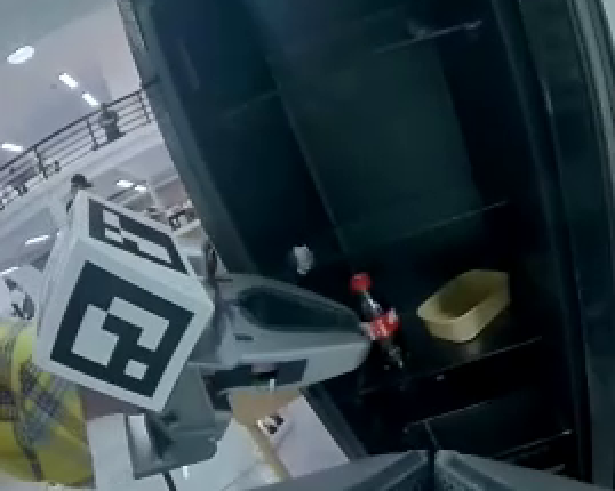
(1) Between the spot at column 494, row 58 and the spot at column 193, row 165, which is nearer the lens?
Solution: spot at column 494, row 58
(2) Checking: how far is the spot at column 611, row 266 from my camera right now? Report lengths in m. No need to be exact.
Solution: 0.24
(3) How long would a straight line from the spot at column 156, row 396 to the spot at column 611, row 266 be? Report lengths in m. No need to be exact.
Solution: 0.37
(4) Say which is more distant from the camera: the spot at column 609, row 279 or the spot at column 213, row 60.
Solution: spot at column 213, row 60
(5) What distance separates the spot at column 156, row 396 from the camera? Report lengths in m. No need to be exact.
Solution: 0.18
